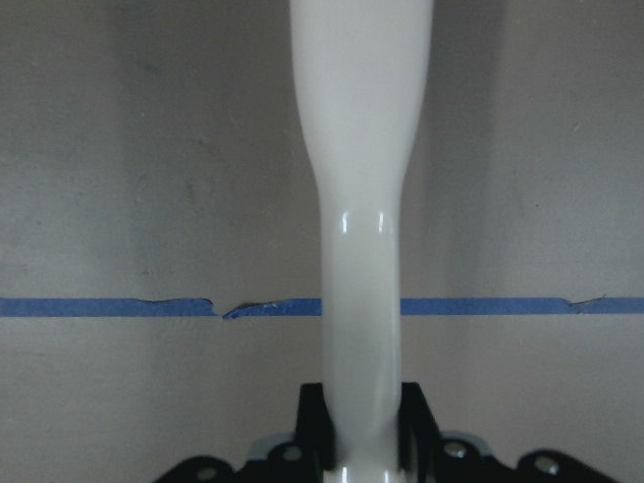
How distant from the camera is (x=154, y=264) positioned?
23.3cm

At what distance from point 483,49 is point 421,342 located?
151mm

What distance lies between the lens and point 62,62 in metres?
0.202

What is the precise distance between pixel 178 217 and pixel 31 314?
3.56 inches

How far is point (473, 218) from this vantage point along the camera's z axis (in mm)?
237

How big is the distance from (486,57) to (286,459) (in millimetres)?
190

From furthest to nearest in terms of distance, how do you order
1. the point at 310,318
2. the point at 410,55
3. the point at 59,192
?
the point at 310,318, the point at 59,192, the point at 410,55

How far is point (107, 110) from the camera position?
209 mm

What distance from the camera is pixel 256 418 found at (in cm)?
26.4

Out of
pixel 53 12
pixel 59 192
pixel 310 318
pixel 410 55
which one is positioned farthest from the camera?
pixel 310 318

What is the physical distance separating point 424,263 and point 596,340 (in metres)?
0.115

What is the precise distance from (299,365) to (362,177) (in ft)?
0.497

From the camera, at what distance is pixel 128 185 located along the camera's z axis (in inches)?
8.67

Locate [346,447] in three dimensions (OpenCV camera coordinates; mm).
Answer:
(7, 61, 139)

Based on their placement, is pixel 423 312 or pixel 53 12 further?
pixel 423 312

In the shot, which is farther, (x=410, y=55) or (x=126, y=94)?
(x=126, y=94)

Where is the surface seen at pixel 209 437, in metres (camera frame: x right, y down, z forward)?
(-0.063, 0.110, 0.266)

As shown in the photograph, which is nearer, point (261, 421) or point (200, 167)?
point (200, 167)

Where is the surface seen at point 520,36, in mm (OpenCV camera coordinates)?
(90, -94, 212)

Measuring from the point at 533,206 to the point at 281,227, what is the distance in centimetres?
12.8

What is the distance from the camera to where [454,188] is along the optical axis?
23.2 cm

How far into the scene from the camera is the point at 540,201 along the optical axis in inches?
9.34

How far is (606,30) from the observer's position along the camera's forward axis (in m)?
0.214
